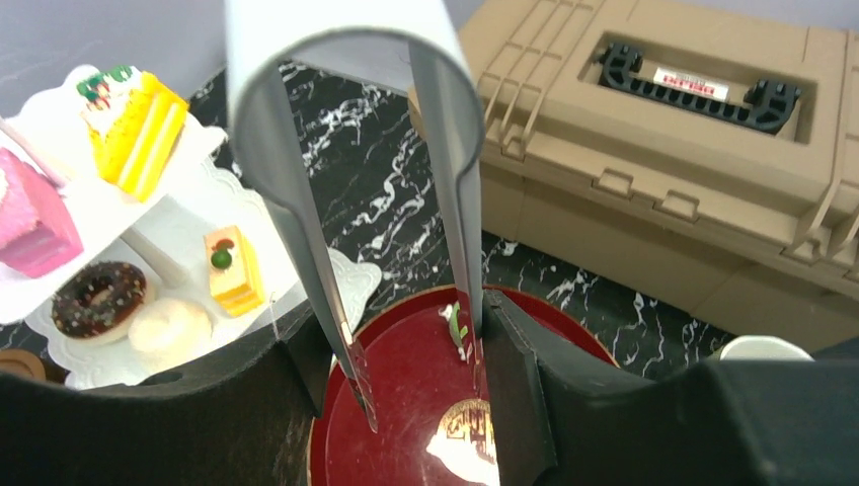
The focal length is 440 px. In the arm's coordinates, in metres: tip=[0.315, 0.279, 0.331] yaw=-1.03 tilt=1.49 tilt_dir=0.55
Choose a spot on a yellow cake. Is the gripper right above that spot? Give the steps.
Yellow cake: pixel (135, 111)
Going straight down, the gripper lands at: (444, 460)
Offset right in the image ≈ -0.159 m
Offset up in the image ≈ 0.134 m
Image right, in the arm's axes = (cos(yaw), sin(yaw)) = (cos(-1.03), sin(-1.03)) = (0.515, -0.857)
Image up, in the arm's axes = (-sin(yaw), cos(yaw)) = (0.857, 0.515)
Move = offset right * image right + offset up * image up = -0.159 * (0.515, -0.857) + 0.134 * (0.857, 0.515) = (0.033, 0.205) m
New position = tip + move = (0.315, 0.279) + (0.033, 0.205) = (0.348, 0.484) m
Distance to move = sqrt(0.033^2 + 0.205^2) = 0.208 m
Lined up (within 0.02 m)? 0.208 >= 0.02, so no
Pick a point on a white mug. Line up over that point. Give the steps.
White mug: pixel (744, 344)
Going straight down, the gripper lands at: (444, 460)
Offset right in the image ≈ 0.238 m
Offset up in the image ≈ 0.058 m
Image right, in the arm's axes = (cos(yaw), sin(yaw)) = (cos(-1.03), sin(-1.03)) = (0.515, -0.857)
Image up, in the arm's axes = (-sin(yaw), cos(yaw)) = (0.857, 0.515)
Move = offset right * image right + offset up * image up = 0.238 * (0.515, -0.857) + 0.058 * (0.857, 0.515) = (0.172, -0.174) m
New position = tip + move = (0.315, 0.279) + (0.172, -0.174) = (0.487, 0.105) m
Distance to move = sqrt(0.172^2 + (-0.174)^2) = 0.245 m
Lined up to begin with (within 0.02 m)? 0.245 >= 0.02, so no
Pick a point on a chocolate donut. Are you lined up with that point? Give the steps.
Chocolate donut: pixel (96, 301)
Going straight down, the gripper lands at: (444, 460)
Offset right in the image ≈ -0.260 m
Offset up in the image ≈ 0.091 m
Image right, in the arm's axes = (cos(yaw), sin(yaw)) = (cos(-1.03), sin(-1.03)) = (0.515, -0.857)
Image up, in the arm's axes = (-sin(yaw), cos(yaw)) = (0.857, 0.515)
Move = offset right * image right + offset up * image up = -0.260 * (0.515, -0.857) + 0.091 * (0.857, 0.515) = (-0.056, 0.270) m
New position = tip + move = (0.315, 0.279) + (-0.056, 0.270) = (0.259, 0.549) m
Distance to move = sqrt((-0.056)^2 + 0.270^2) = 0.276 m
Lined up (within 0.02 m)? 0.276 >= 0.02, so no
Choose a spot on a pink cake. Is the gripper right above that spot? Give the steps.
Pink cake: pixel (40, 238)
Going straight down, the gripper lands at: (444, 460)
Offset right in the image ≈ -0.188 m
Offset up in the image ≈ 0.058 m
Image right, in the arm's axes = (cos(yaw), sin(yaw)) = (cos(-1.03), sin(-1.03)) = (0.515, -0.857)
Image up, in the arm's axes = (-sin(yaw), cos(yaw)) = (0.857, 0.515)
Move = offset right * image right + offset up * image up = -0.188 * (0.515, -0.857) + 0.058 * (0.857, 0.515) = (-0.047, 0.191) m
New position = tip + move = (0.315, 0.279) + (-0.047, 0.191) = (0.268, 0.470) m
Distance to move = sqrt((-0.047)^2 + 0.191^2) = 0.197 m
Lined up (within 0.02 m)? 0.197 >= 0.02, so no
